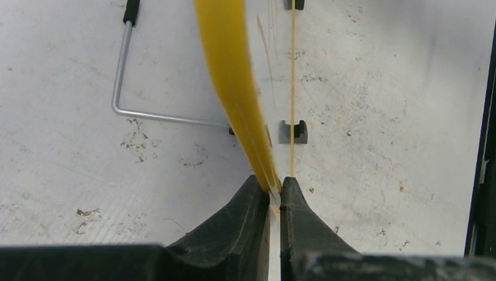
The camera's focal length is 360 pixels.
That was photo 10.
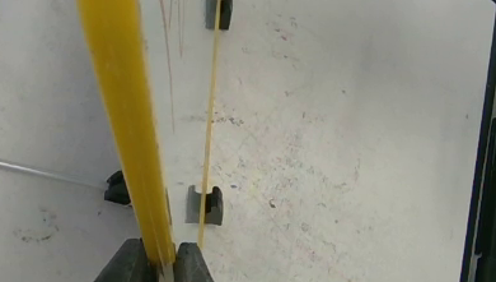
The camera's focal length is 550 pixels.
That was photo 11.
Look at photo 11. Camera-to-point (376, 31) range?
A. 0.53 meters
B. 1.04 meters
A.
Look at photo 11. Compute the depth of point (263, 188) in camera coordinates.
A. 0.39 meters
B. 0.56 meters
A.
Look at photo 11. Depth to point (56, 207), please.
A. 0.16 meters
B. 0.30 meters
B.
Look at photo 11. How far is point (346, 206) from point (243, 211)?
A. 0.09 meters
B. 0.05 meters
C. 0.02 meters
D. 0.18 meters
A.
